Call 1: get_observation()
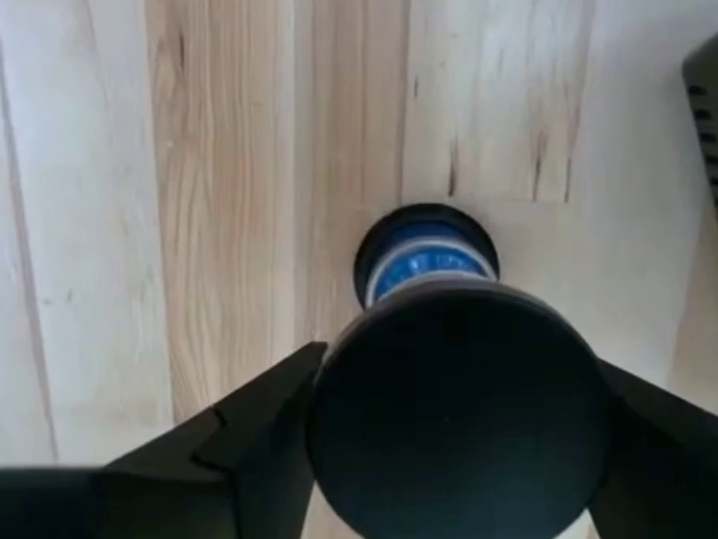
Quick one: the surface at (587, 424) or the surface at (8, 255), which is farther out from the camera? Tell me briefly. The surface at (8, 255) is deeper.
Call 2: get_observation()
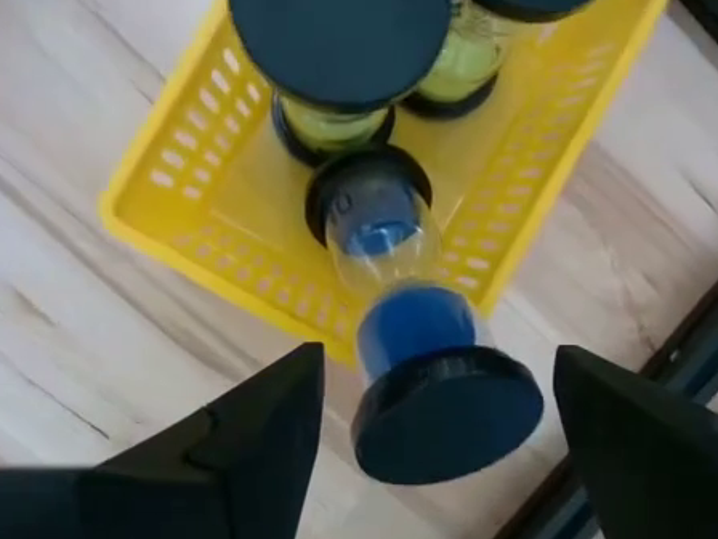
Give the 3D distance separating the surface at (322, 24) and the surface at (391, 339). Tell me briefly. About 7.2 cm.
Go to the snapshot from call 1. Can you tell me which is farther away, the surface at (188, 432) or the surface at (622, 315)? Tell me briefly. The surface at (622, 315) lies farther out.
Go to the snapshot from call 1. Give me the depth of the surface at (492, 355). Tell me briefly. It's about 7.2 cm away.
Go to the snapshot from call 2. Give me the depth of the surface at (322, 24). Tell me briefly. Its depth is about 11.0 cm.
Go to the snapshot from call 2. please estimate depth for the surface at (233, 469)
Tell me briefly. Approximately 6.2 cm.
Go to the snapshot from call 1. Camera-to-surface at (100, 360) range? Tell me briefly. Roughly 18.6 cm.
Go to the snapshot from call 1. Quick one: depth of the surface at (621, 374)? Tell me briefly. Somewhere near 8.5 cm.
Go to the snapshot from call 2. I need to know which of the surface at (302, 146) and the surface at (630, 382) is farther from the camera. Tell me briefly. Looks like the surface at (302, 146).
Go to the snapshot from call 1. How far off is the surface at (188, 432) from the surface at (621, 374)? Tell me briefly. My estimate is 6.9 cm.
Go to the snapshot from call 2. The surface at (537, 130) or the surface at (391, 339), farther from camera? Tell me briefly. My answer is the surface at (537, 130).
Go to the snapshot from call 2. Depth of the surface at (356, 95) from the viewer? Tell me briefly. I'd say 11.0 cm.
